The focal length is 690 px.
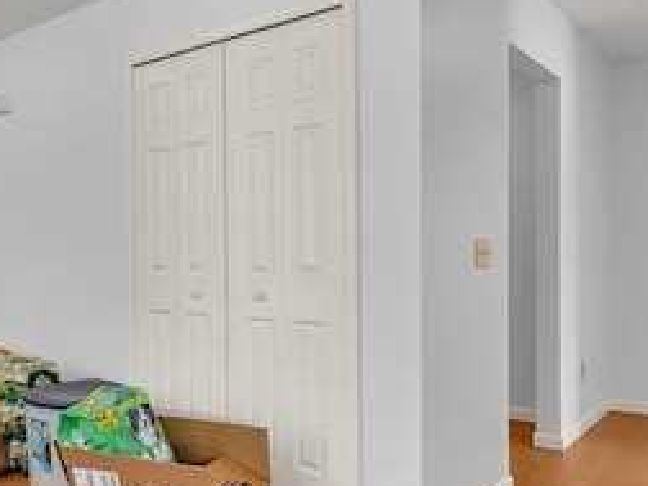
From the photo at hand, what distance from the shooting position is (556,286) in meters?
4.07

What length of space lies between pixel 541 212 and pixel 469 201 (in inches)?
57.6

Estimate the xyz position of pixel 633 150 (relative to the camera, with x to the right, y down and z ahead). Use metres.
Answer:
(1.99, -0.61, 5.03)

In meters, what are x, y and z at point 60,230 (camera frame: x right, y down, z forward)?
(-1.47, -0.07, 3.64)

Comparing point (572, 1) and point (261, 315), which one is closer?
point (261, 315)

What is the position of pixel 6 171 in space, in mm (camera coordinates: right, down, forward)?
(-1926, -434, 3917)

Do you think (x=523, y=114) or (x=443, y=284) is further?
(x=523, y=114)

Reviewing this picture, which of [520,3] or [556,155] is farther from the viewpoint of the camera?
[556,155]

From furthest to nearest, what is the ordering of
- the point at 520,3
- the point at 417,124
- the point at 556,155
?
1. the point at 556,155
2. the point at 520,3
3. the point at 417,124

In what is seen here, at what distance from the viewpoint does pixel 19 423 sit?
329 centimetres

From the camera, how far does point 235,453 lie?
8.91ft

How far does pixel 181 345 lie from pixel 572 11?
279 centimetres

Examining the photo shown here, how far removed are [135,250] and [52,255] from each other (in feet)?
2.38

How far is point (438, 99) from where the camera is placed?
2.60m

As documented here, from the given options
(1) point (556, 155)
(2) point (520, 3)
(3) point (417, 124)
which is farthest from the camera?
(1) point (556, 155)

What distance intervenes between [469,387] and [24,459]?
2162 mm

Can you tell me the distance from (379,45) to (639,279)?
322 centimetres

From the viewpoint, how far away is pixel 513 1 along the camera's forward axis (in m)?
3.32

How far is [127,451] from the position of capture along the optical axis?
8.51 ft

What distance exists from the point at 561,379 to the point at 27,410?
2.84 metres

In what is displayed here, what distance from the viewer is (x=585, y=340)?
4.54 meters

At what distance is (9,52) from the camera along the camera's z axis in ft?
12.8

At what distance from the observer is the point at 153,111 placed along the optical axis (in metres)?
3.19
